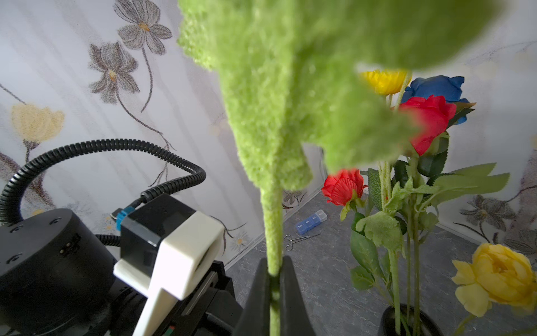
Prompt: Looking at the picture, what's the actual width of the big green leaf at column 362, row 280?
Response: Best guess: 1.2 inches.

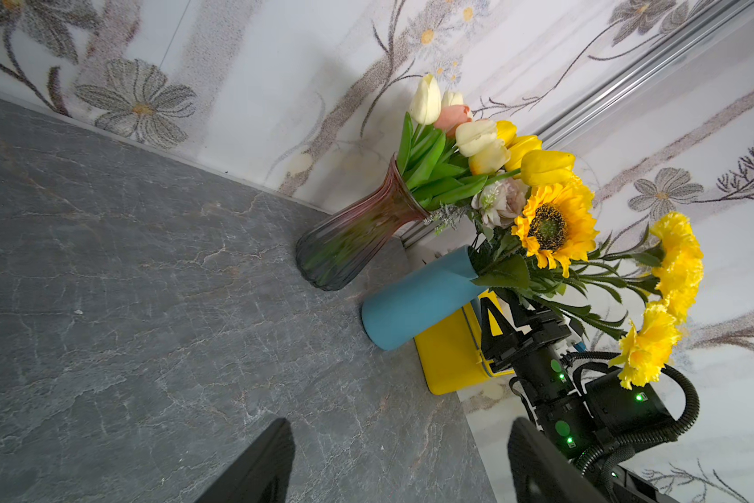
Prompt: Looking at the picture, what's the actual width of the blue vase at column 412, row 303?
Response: Best guess: 3.3 inches.

